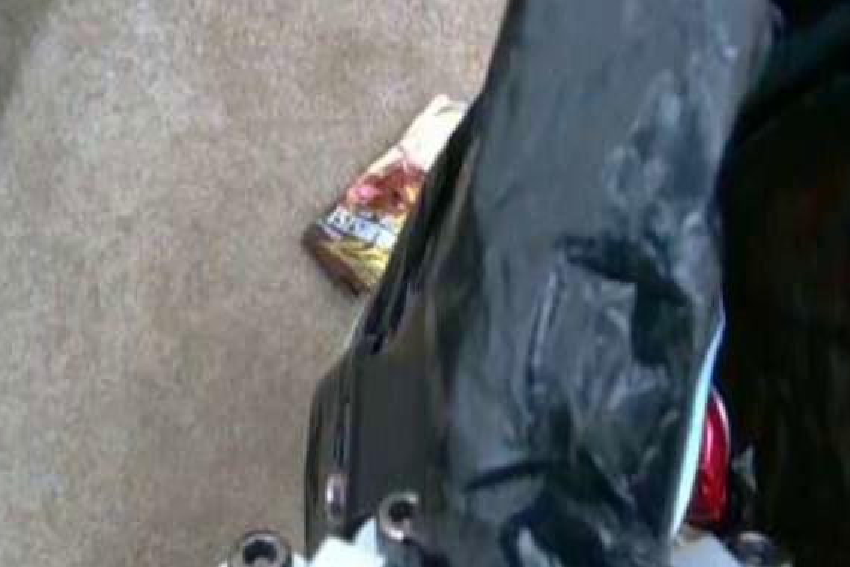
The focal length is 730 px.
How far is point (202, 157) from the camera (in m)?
0.568
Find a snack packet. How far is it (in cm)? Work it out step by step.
Pixel: (372, 215)
Edges: (334, 276), (414, 118)
Size in the image = √((414 - 334)² + (276 - 118)²) = 177 px
Real size ≈ 14.0 cm
Distance from the camera = focal length · real size / size in the image = 730 · 14.0 / 177 = 57.7 cm
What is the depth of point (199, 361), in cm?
52.0
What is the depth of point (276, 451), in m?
0.518
